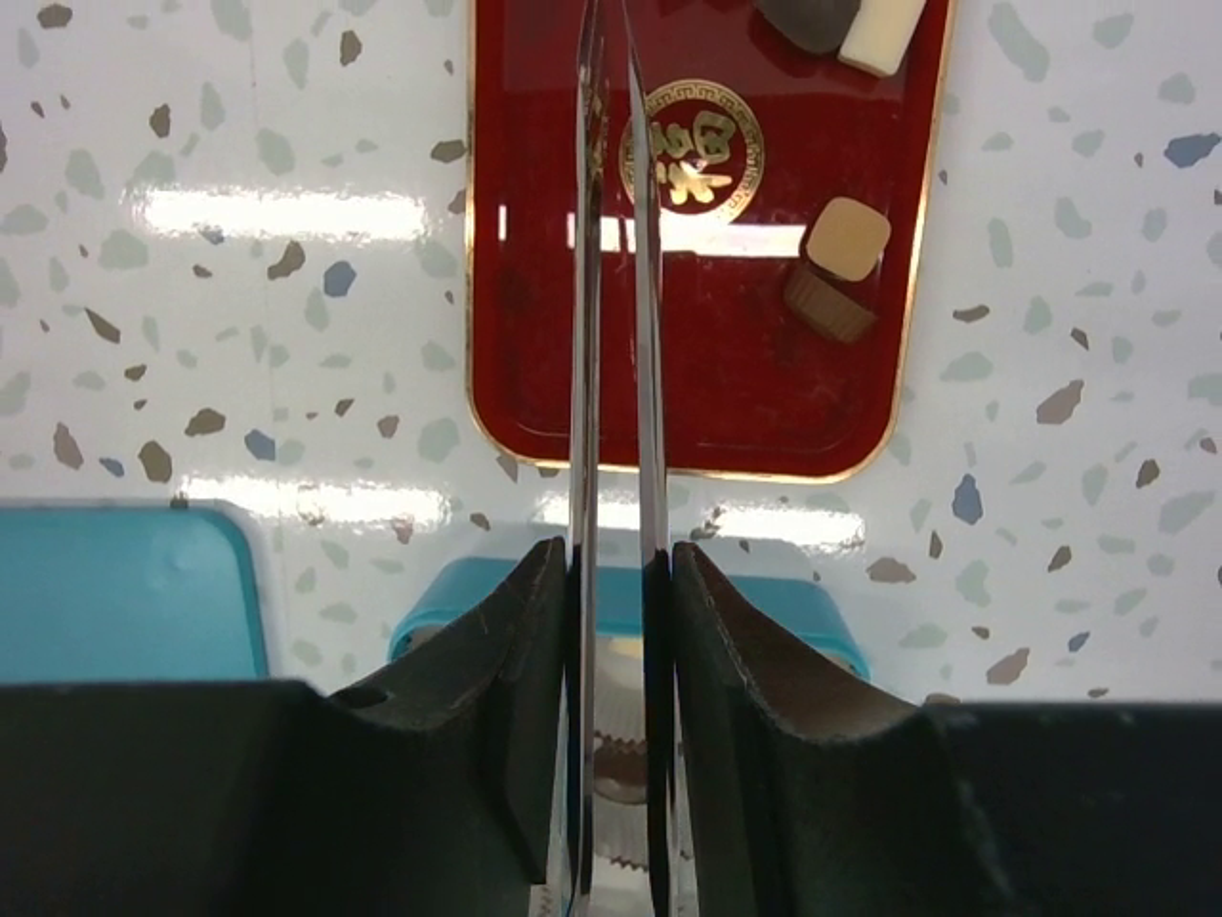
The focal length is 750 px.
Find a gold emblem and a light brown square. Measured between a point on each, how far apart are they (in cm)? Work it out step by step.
Gold emblem: at (692, 149), depth: about 28.5 cm
Light brown square: at (848, 245), depth: about 28.1 cm
Offset across the image: about 7.0 cm
Depth offset = 28.5 - 28.1 = 0.4 cm
Distance = sqrt(offset across the image^2 + depth offset^2) = sqrt(7.0^2 + 0.4^2) = 7.0 cm
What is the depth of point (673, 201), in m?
0.291
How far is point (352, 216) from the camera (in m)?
0.299
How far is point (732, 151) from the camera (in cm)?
28.5
